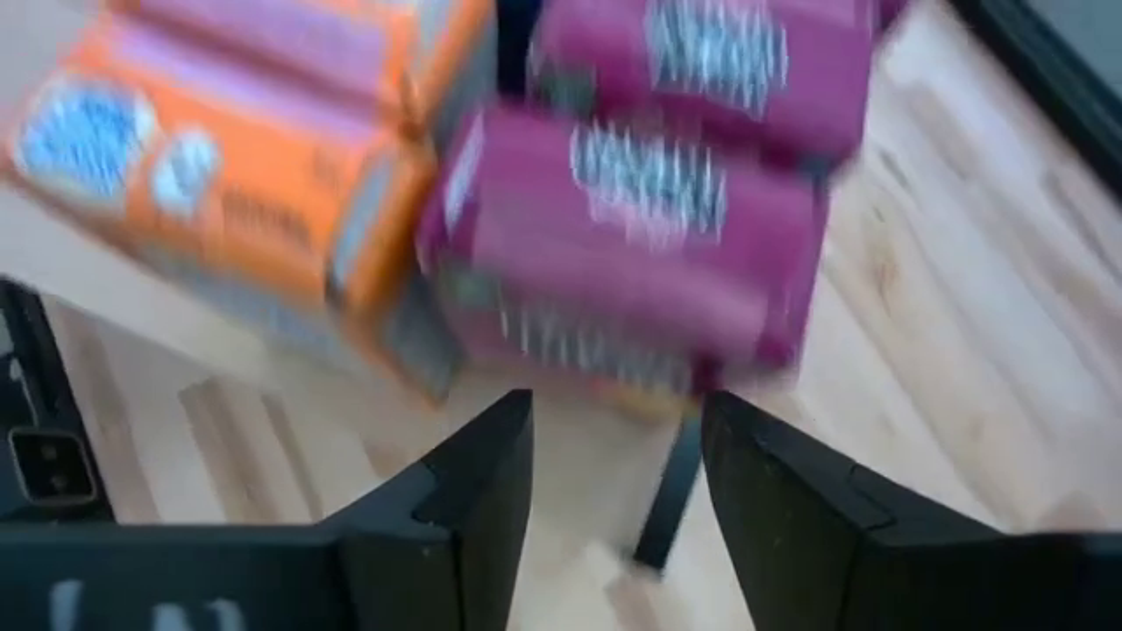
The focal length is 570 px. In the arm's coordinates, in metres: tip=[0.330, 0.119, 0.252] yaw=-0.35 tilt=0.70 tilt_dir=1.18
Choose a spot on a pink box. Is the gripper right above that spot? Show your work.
Pink box: pixel (621, 246)
Where the gripper would land: (587, 465)
Offset right in the image ≈ -0.002 m
Offset up in the image ≈ 0.028 m
Image right, in the arm's axes = (cos(yaw), sin(yaw)) = (cos(-0.35), sin(-0.35)) = (0.939, -0.343)
Image up, in the arm's axes = (-sin(yaw), cos(yaw)) = (0.343, 0.939)
Move = offset right × image right + offset up × image up = -0.002 × (0.939, -0.343) + 0.028 × (0.343, 0.939) = (0.008, 0.027) m
Goal = tip + move = (0.330, 0.119) + (0.008, 0.027) = (0.338, 0.146) m
Distance to move = √(0.008² + 0.027²) = 0.028 m
Lined up (within 0.02 m)? 0.028 ≥ 0.02, so no
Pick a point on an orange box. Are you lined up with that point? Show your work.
Orange box: pixel (388, 51)
Where the gripper would land: (587, 465)
Offset right in the image ≈ -0.048 m
Offset up in the image ≈ 0.069 m
Image right, in the arm's axes = (cos(yaw), sin(yaw)) = (cos(-0.35), sin(-0.35)) = (0.939, -0.343)
Image up, in the arm's axes = (-sin(yaw), cos(yaw)) = (0.343, 0.939)
Move = offset right × image right + offset up × image up = -0.048 × (0.939, -0.343) + 0.069 × (0.343, 0.939) = (-0.021, 0.081) m
Goal = tip + move = (0.330, 0.119) + (-0.021, 0.081) = (0.309, 0.200) m
Distance to move = √((-0.021)² + 0.081²) = 0.084 m
Lined up (within 0.02 m)? 0.084 ≥ 0.02, so no
